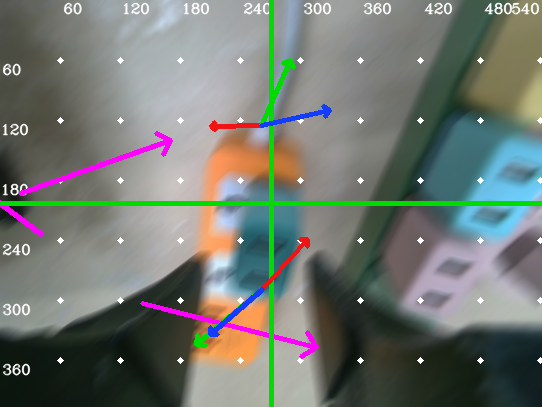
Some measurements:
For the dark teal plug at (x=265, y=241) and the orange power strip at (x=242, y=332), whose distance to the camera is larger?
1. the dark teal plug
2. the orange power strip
2.
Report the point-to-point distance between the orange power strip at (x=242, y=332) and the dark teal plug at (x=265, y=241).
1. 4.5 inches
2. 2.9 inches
1.
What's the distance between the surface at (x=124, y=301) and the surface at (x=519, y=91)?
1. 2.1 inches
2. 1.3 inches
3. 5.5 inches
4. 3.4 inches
3.
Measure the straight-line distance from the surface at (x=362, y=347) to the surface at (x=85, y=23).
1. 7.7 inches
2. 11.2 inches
1.
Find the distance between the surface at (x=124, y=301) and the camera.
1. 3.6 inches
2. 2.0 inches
1.
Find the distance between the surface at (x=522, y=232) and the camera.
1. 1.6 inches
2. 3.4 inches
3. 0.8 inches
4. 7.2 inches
4.
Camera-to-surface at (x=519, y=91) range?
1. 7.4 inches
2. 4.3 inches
2.
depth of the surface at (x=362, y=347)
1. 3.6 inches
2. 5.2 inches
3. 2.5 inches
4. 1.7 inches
3.
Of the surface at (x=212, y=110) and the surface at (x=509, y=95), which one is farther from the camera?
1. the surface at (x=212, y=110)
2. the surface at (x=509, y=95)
1.
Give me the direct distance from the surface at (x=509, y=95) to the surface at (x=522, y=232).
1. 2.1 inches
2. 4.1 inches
2.
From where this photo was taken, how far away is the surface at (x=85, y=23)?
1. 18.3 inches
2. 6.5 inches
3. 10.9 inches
2.
